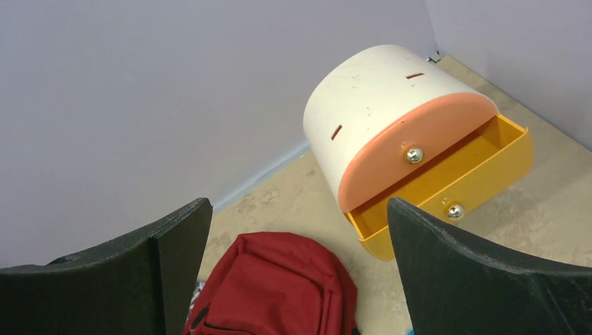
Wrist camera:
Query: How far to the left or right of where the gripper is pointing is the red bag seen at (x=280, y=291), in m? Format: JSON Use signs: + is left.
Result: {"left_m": 0.037}
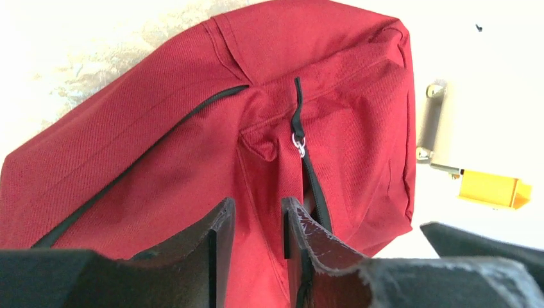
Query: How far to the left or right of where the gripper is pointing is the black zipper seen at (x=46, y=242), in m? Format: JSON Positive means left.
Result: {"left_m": 0.103}
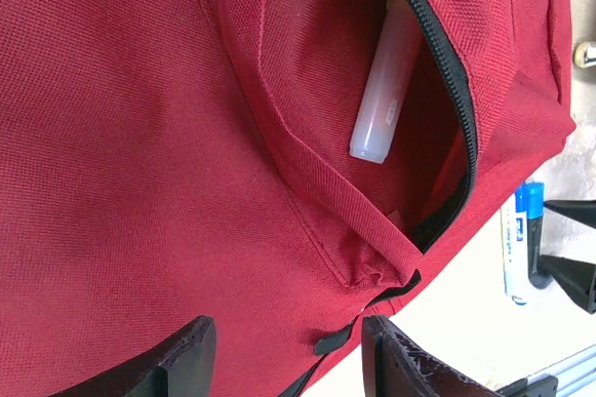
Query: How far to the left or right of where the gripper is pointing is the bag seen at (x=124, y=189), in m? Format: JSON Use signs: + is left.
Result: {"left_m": 0.074}
